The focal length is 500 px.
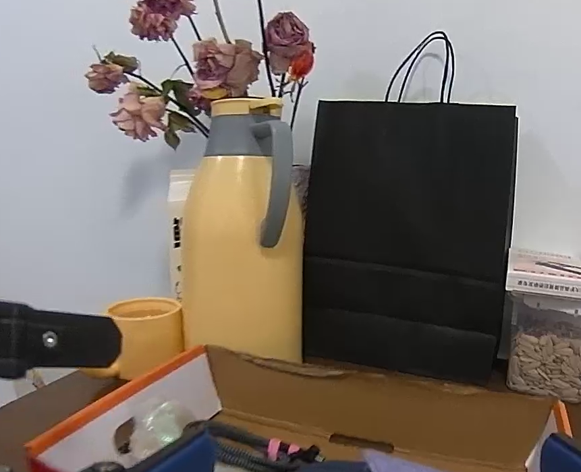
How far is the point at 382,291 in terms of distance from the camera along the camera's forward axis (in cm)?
59.7

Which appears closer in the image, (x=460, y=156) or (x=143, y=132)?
(x=460, y=156)

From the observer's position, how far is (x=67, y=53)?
1.014 meters

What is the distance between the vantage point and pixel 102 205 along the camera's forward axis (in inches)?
38.68

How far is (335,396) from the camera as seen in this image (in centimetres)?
42.2

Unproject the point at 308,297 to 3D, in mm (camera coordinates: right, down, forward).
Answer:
(23, 79, 646)

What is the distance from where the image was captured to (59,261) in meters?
1.072

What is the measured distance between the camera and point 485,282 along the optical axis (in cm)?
53.2

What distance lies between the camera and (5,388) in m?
1.293

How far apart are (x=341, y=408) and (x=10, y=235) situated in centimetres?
109.9

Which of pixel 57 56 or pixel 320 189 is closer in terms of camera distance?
pixel 320 189

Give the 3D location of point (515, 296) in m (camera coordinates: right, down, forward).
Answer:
(0.242, 0.061, 0.500)

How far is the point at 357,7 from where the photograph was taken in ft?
2.287

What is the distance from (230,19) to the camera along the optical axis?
31.60 inches

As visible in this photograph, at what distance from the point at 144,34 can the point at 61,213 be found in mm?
551

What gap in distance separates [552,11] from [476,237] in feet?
1.135

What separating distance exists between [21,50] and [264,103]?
3.230 feet

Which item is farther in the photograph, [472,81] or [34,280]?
[34,280]

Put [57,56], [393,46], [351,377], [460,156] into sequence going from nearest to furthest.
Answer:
[351,377]
[460,156]
[393,46]
[57,56]

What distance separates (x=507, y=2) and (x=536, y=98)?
0.478 ft

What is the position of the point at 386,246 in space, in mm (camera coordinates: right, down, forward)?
(115, 12, 594)

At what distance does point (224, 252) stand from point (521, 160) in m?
0.398

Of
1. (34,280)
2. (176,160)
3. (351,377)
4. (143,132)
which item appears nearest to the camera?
(351,377)
